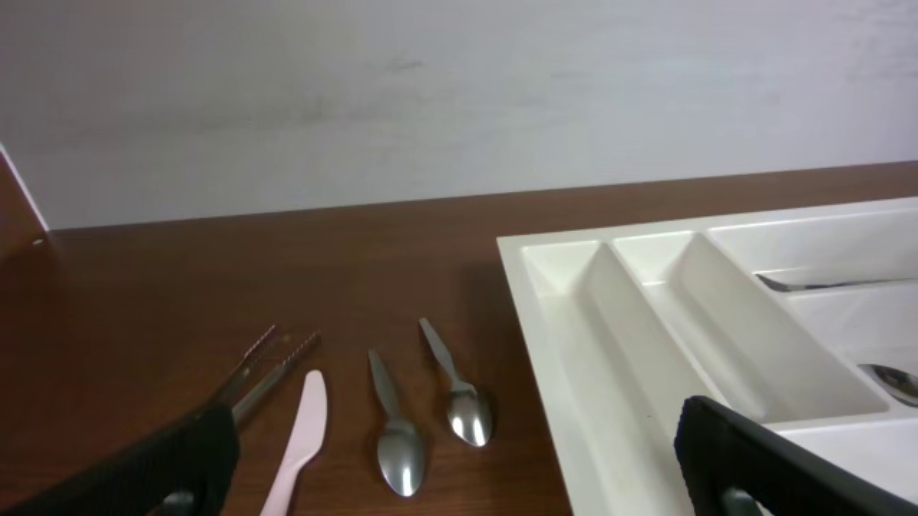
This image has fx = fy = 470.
- hand lateral shift for the tray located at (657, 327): Right by 0.13 m
- the small spoon located at (887, 373) or the pink knife closer to end-of-arm tool: The pink knife
- the tray camera range: 0.30 m
